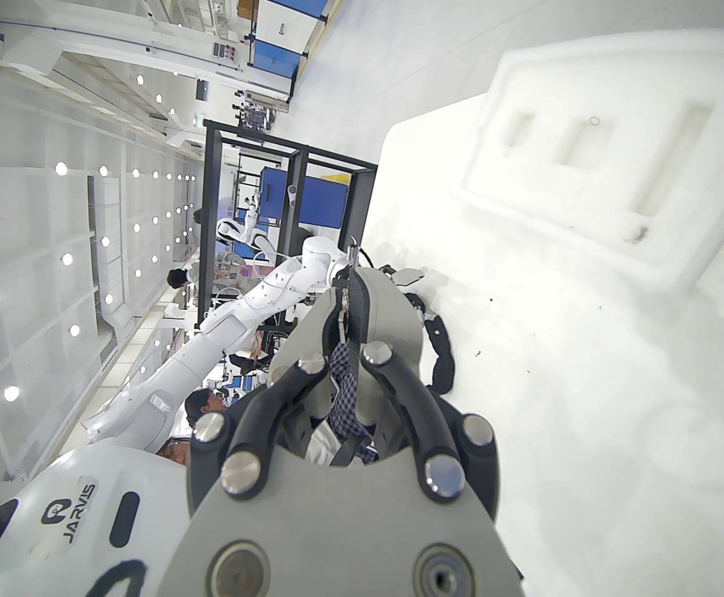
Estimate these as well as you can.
For my depth test, please say which of the spot at pixel (82, 94) and the spot at pixel (635, 199) is the farther object.
spot at pixel (82, 94)
What's the camera's distance to the spot at pixel (224, 29)? Answer in centimetres.
475
Could you estimate how far the spot at pixel (583, 223) is from the camera? Answer in centimetres.
26
camera to the spot at pixel (198, 72) distance pls
Answer in centimetres.
381
Quick one: depth of the spot at pixel (488, 94)? Answer in centimetres.
37
The spot at pixel (313, 316): less than 5cm from camera? Return a boolean.
False
Now find how far the spot at pixel (224, 29) is from the spot at pixel (583, 223). Answer in centimetres.
711
The spot at pixel (488, 94) is how far from the spot at pixel (198, 72)? Answer in centimetres.
516
